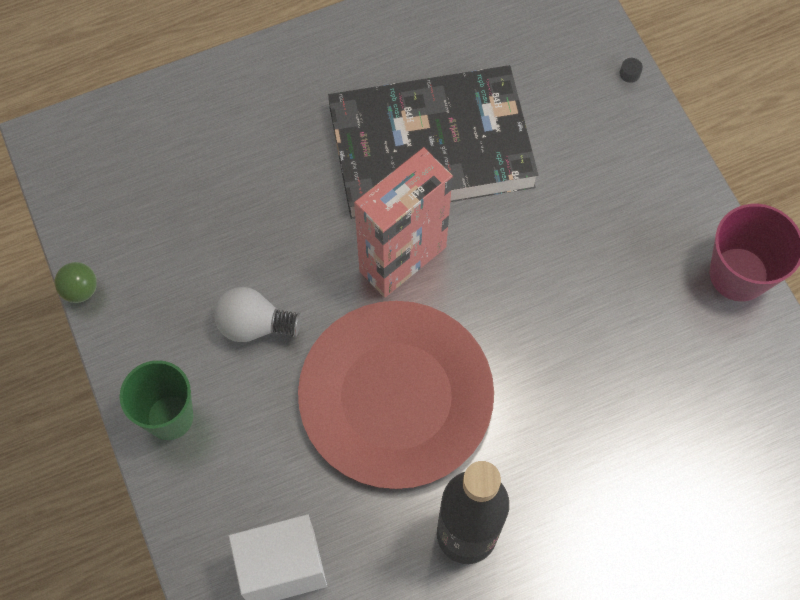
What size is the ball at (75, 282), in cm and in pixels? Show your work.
Physical span: about 4.1 cm
Edges: (55, 282), (96, 282)
Span in the image = 96 - 55 = 41 px
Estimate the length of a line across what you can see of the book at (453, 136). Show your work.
Physical span: about 20.6 cm
Edges: (339, 156), (525, 125)
Span in the image = sqrt((525 - 339)^2 + (156 - 125)^2) = 189 px
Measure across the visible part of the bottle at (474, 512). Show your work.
Physical span: about 5.7 cm
Edges: (441, 501), (504, 522)
Span in the image = sqrt((504 - 441)^2 + (522 - 501)^2) = 66 px
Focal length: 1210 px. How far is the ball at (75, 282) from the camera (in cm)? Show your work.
Depth = focal length * physical span / span in the image = 1210 * 4.1 / 41 = 121.0 cm
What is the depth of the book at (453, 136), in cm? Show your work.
Depth = focal length * physical span / span in the image = 1210 * 20.6 / 189 = 131.9 cm
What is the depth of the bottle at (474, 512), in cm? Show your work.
Depth = focal length * physical span / span in the image = 1210 * 5.7 / 66 = 104.5 cm
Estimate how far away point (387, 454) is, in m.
1.212
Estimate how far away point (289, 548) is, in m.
1.097
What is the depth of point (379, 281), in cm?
125.3
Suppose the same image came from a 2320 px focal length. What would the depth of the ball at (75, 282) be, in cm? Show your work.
Depth = focal length * physical span / span in the image = 2320 * 4.1 / 41 = 232.0 cm
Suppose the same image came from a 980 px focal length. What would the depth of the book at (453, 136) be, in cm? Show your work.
Depth = focal length * physical span / span in the image = 980 * 20.6 / 189 = 106.8 cm
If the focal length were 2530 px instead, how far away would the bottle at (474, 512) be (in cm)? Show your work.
Depth = focal length * physical span / span in the image = 2530 * 5.7 / 66 = 218.5 cm
